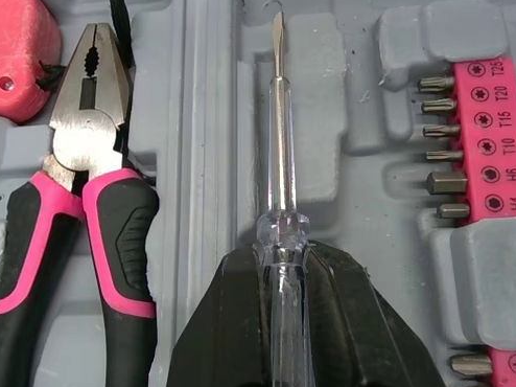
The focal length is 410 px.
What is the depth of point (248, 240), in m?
0.114
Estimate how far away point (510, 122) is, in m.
0.110
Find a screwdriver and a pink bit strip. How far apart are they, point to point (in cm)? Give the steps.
Screwdriver: pixel (282, 229), depth ≈ 10.0 cm
Pink bit strip: pixel (124, 305), depth ≈ 11.2 cm
Offset in the image plane ≈ 4.7 cm
Depth offset = 11.2 − 10.0 = 1.2 cm
Total distance = √(offset in the image plane² + depth offset²) = √(4.7² + 1.2²) = 4.9 cm
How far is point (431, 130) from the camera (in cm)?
11.4
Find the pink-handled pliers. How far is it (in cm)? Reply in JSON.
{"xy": [117, 203], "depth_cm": 11.8}
